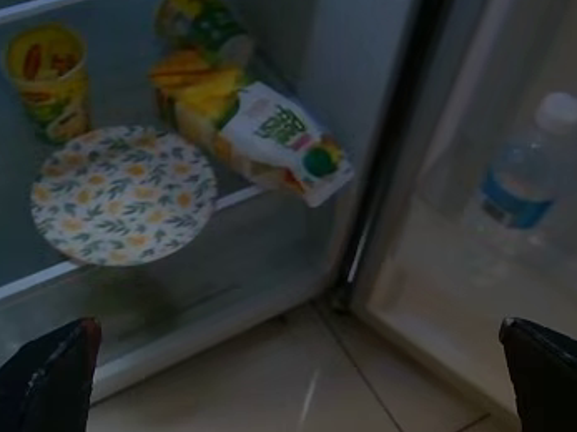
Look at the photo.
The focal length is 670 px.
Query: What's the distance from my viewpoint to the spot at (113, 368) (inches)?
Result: 26
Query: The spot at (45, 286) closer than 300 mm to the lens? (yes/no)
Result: no
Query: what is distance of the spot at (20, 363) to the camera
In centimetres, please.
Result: 8
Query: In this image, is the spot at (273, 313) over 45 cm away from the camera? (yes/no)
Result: yes
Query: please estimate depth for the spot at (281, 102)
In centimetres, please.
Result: 55
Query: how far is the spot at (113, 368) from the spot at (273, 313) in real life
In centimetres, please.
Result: 19
